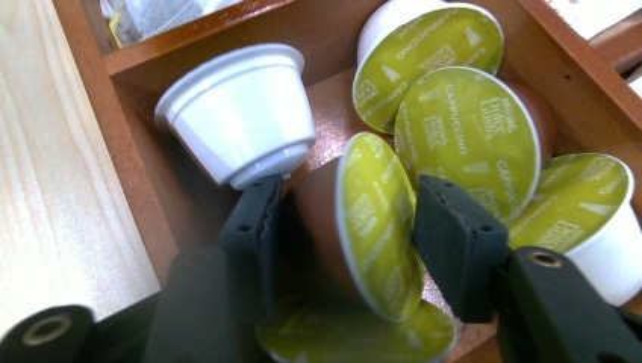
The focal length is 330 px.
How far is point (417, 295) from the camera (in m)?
0.084
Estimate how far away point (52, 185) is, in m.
0.132
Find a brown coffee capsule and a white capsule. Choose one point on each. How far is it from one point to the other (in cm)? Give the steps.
Brown coffee capsule: at (371, 220), depth ≈ 8.0 cm
White capsule: at (243, 114), depth ≈ 9.4 cm
Difference in the image plane ≈ 4.5 cm
Depth difference = 9.4 - 8.0 = 1.4 cm
Straight-line distance = √(difference in the image plane² + depth difference²) = √(4.5² + 1.4²) = 4.7 cm
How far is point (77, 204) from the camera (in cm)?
13.0
